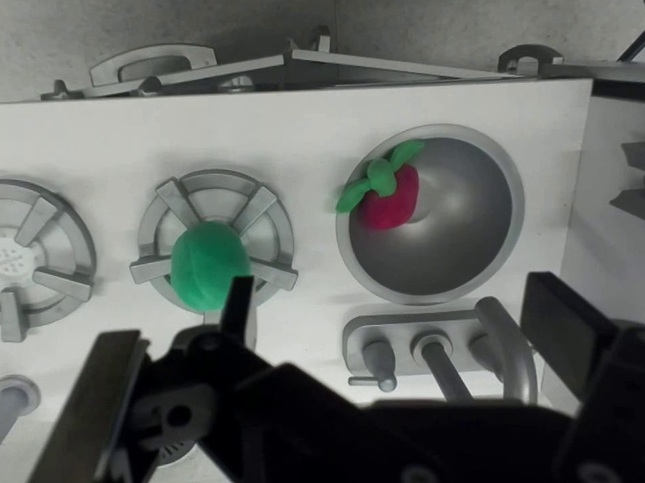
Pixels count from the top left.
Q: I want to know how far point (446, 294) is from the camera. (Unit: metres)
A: 0.440 m
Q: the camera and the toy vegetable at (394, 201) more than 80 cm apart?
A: no
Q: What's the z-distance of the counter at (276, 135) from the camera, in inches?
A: 15.4 in
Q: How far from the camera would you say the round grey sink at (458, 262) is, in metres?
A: 0.441 m
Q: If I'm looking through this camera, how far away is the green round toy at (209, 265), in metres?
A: 0.341 m
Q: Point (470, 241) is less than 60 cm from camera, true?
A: yes
